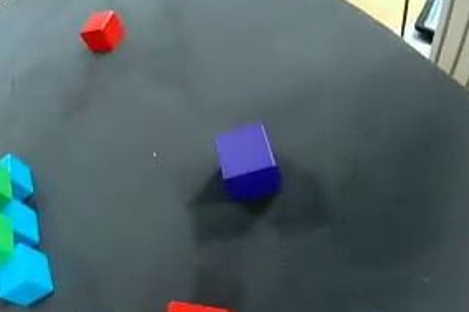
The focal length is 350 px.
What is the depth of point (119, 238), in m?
0.22
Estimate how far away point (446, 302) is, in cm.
16.1
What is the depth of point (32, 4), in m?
0.45
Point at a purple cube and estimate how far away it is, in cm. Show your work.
Position in the image: (246, 159)
Edges: (236, 131), (259, 198)
Apparent span = sqrt((259 - 236)^2 + (198 - 131)^2) = 71 px
Physical span: about 4.2 cm
Depth = focal length * physical span / apparent span = 350 * 4.2 / 71 = 20.7 cm
